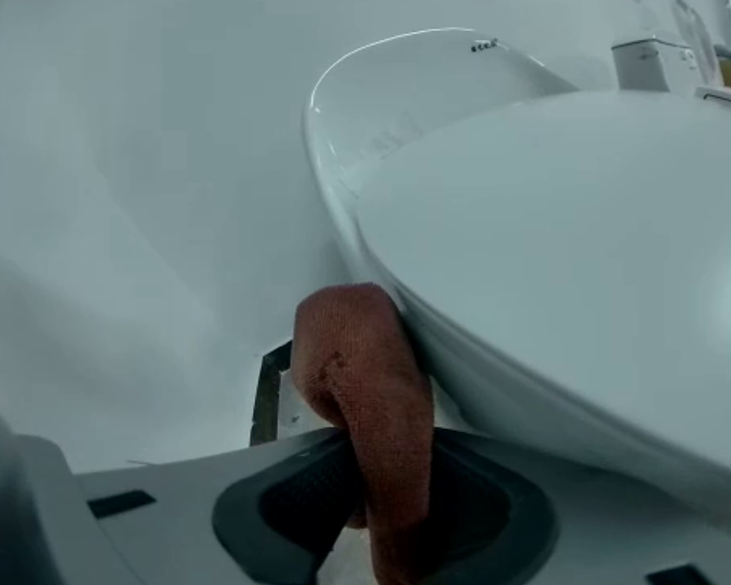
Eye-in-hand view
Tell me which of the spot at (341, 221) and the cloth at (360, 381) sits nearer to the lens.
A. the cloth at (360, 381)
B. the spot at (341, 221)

A.

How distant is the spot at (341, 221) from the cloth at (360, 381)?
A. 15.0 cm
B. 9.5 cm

A.

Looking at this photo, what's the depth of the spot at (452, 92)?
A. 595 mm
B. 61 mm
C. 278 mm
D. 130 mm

C.

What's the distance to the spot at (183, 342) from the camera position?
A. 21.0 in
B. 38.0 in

A.

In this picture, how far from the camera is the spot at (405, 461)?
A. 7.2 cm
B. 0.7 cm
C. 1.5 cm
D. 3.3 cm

A.

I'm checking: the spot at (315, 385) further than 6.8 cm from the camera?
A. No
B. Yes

B.

